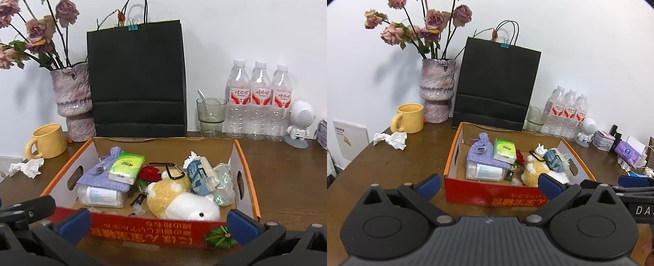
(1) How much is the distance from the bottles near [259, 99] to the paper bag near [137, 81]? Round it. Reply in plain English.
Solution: About 32 centimetres.
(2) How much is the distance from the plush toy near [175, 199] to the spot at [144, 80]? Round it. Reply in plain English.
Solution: About 32 centimetres.
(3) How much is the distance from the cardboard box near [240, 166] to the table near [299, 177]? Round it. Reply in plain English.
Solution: About 18 centimetres.
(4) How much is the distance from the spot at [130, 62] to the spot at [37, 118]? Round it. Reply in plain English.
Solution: About 53 centimetres.
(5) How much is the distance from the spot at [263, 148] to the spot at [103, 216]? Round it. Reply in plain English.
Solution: About 45 centimetres.
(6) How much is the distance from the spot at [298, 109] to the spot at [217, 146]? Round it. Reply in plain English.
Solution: About 29 centimetres.
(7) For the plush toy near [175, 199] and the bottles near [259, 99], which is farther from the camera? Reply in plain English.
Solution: The bottles lies farther out.
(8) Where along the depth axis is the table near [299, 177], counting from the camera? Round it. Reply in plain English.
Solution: 40 centimetres, roughly.
